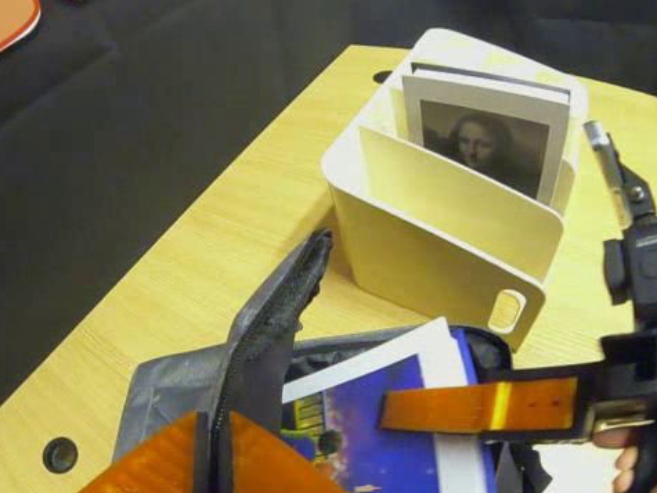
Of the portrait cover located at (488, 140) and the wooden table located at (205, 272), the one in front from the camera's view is the portrait cover.
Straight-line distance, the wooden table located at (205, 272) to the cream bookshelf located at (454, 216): 33 centimetres.
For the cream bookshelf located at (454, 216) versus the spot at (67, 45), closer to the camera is the spot at (67, 45).
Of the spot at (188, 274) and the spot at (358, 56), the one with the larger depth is the spot at (358, 56).
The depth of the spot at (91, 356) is 50 centimetres.
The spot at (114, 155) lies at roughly 47 centimetres from the camera.
